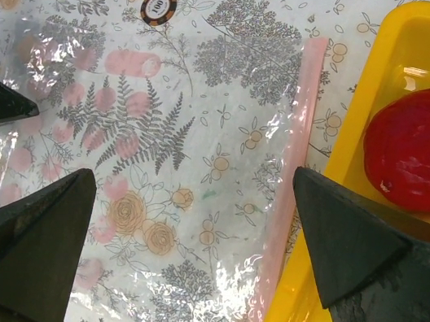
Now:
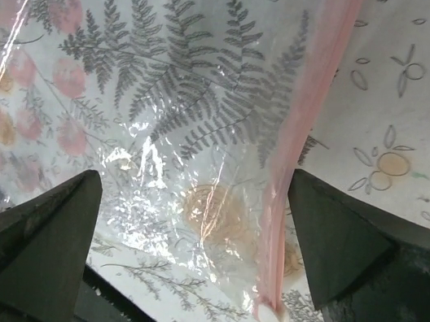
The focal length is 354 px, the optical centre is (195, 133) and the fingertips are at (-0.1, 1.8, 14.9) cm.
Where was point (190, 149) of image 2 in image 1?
[118, 168]
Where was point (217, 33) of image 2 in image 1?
[141, 103]
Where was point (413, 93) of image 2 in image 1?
[226, 126]
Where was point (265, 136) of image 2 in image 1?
[160, 155]
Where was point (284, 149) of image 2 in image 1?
[169, 161]
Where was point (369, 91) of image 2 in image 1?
[208, 126]
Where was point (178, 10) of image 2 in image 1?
[124, 93]
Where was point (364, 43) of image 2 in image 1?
[205, 104]
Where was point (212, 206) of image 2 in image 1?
[126, 205]
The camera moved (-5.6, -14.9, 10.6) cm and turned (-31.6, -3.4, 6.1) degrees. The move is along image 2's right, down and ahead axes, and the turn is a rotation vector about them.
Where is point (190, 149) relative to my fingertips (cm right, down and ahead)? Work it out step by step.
Same point in image 1: (118, 168)
Lens distortion: small
Corrected for the turn = (118, 168) rotated by (31.6, 3.4, -6.1) degrees = (127, -30)
Parallax in y = -30 - 149 = -179 px
Pixels from centre = -30 - 133 = -163 px
Depth = (focal length * move down - pixels from centre * move ahead) / parallax = (354 * (-14.9) - (-163) * 10.6) / (-179) = (-5274.6 - (-1727.8)) / (-179) = -3546.8 / (-179) = 19.8 cm
Right of the camera = (x - centre x) * depth / focal length = (190 - 195) * 19.8 / 354 = -0.3 cm
Down from the camera = (y - centre y) * depth / focal length = (149 - 133) * 19.8 / 354 = 0.9 cm
Offset = (right, down, depth) - fingertips = (-0.3, 0.9, 19.8) - (-0.1, 1.8, 14.9) = (-0.2, -0.9, 4.9) cm
Between the fingers? no
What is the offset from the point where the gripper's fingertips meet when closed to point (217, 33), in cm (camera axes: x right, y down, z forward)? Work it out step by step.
Same point in image 1: (141, 103)
Lens distortion: small
Corrected for the turn = (141, 103) rotated by (31.6, 3.4, -6.1) degrees = (137, -120)
Parallax in y = -120 - 33 = -153 px
Pixels from centre = -120 - 133 = -253 px
Depth = (focal length * move down - pixels from centre * move ahead) / parallax = (354 * (-14.9) - (-253) * 10.6) / (-153) = (-5274.6 - (-2681.8)) / (-153) = -2592.8 / (-153) = 16.9 cm
Right of the camera = (x - centre x) * depth / focal length = (217 - 195) * 16.9 / 354 = 1.1 cm
Down from the camera = (y - centre y) * depth / focal length = (33 - 133) * 16.9 / 354 = -4.8 cm
Offset = (right, down, depth) - fingertips = (1.1, -4.8, 16.9) - (-0.1, 1.8, 14.9) = (1.2, -6.6, 2.0) cm
Between the fingers? no
